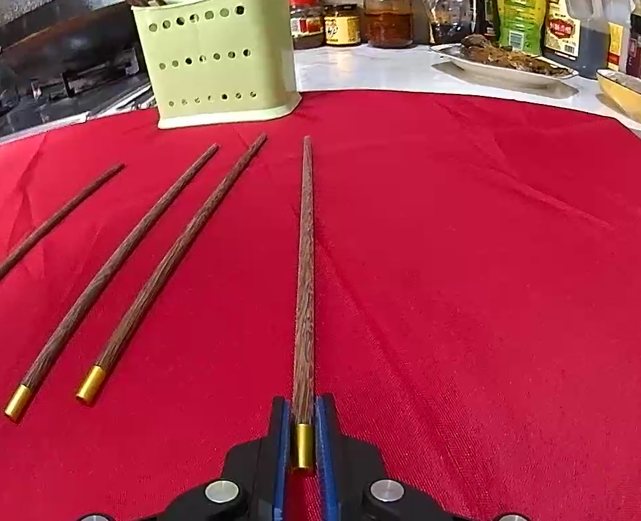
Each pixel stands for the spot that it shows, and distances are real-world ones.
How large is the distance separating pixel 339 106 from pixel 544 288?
277mm

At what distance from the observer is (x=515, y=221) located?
0.214m

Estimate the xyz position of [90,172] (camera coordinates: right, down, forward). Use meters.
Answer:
(-0.201, -0.083, 0.320)

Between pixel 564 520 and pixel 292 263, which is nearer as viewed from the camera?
pixel 564 520

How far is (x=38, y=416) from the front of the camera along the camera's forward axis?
130 mm

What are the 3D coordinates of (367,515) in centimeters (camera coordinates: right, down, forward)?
(0.9, 4.6, 6.5)

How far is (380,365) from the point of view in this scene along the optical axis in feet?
0.476

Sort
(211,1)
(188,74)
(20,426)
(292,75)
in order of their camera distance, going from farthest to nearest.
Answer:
(292,75)
(188,74)
(211,1)
(20,426)

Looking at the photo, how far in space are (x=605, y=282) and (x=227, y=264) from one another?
0.190m

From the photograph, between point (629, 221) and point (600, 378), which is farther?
point (629, 221)

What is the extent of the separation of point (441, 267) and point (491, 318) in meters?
0.036

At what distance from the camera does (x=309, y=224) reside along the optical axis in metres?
0.216

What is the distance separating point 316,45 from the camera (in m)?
0.738

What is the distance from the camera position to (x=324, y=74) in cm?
53.0

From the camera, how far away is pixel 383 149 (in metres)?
0.293

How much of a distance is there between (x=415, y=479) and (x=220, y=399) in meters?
0.072

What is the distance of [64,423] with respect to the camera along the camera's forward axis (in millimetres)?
128

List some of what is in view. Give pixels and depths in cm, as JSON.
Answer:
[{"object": "holder", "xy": [220, 59], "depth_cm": 33.8}]
